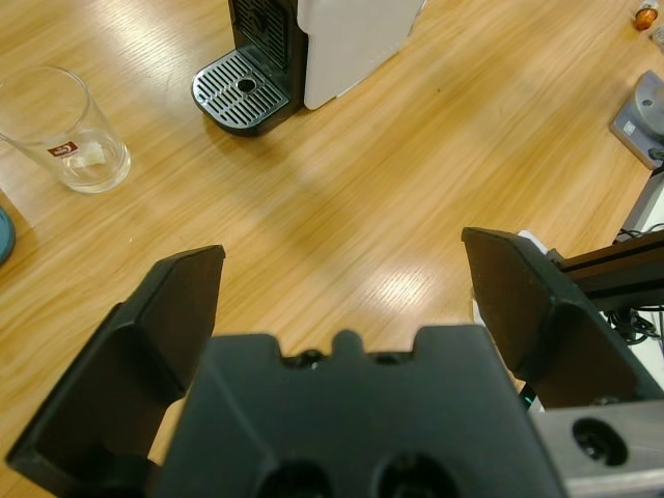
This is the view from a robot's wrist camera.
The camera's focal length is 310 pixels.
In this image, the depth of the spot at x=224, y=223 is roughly 31 cm.
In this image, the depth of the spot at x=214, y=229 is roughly 31 cm.
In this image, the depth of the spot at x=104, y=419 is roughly 6 cm.
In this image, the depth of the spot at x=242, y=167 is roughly 33 cm.
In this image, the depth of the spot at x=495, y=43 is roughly 45 cm.
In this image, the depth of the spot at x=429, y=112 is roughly 39 cm.
